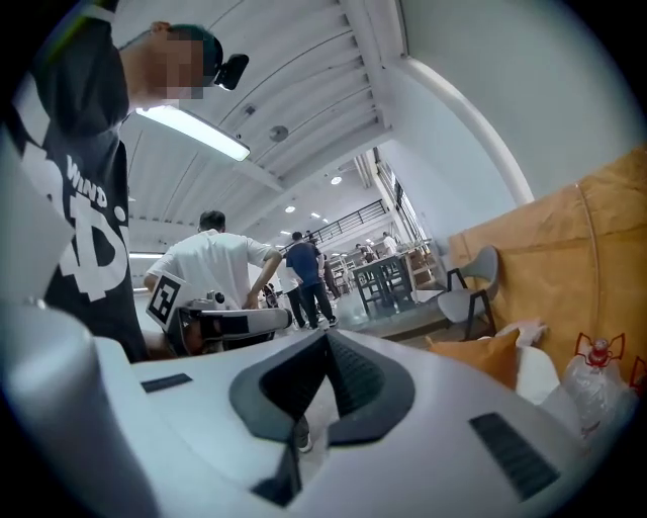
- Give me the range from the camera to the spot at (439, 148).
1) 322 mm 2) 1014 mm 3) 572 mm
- 2
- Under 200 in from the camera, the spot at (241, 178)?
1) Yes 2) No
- 1
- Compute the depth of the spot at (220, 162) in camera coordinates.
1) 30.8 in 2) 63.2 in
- 2
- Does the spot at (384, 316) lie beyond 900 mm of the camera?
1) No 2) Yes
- 2
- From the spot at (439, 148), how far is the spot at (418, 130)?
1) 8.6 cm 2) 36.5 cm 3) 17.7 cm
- 2
